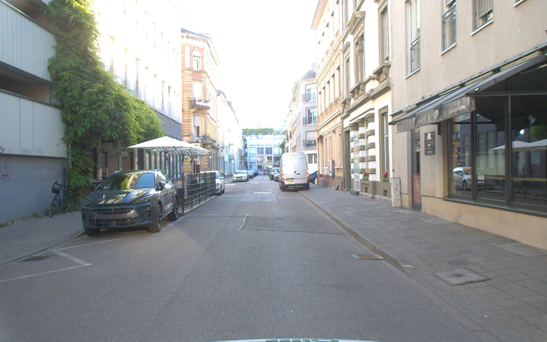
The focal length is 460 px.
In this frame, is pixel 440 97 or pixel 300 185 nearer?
pixel 440 97

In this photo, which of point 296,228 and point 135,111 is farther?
point 135,111

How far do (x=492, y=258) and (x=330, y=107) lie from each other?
25400mm

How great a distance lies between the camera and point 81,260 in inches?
337

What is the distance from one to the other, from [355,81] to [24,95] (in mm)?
14877

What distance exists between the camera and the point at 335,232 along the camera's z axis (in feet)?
40.0

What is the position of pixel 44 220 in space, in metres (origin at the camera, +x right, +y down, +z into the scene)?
(-7.22, 1.55, 14.25)

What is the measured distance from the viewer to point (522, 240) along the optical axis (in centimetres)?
841

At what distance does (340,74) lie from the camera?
1136 inches

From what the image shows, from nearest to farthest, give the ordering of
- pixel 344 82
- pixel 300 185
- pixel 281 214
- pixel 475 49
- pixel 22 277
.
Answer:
pixel 22 277 → pixel 475 49 → pixel 281 214 → pixel 344 82 → pixel 300 185

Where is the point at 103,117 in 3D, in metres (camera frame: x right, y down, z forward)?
(-6.13, -1.69, 16.16)

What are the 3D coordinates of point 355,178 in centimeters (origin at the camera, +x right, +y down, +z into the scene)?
(403, 49, 2387)

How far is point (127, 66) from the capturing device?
24460 millimetres

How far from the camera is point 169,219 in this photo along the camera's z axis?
1460cm

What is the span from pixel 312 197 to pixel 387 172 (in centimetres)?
788

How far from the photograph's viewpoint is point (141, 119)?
2025cm

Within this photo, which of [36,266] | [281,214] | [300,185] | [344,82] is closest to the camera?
[36,266]

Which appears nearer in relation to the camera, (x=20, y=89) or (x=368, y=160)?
(x=20, y=89)

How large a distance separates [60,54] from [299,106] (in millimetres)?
47580

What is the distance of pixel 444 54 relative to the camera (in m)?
12.0

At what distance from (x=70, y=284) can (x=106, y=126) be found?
34.1ft

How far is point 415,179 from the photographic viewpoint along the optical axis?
1502 cm

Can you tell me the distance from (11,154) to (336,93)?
21708mm
